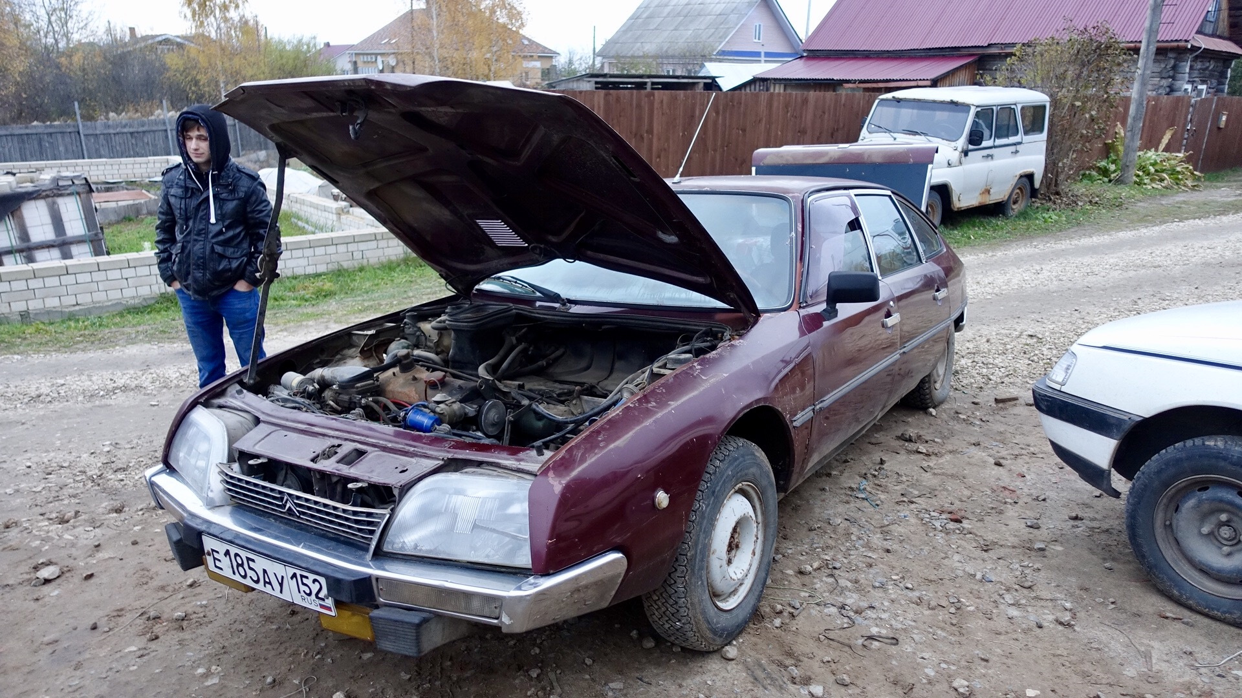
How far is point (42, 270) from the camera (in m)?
7.992
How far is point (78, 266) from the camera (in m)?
8.109
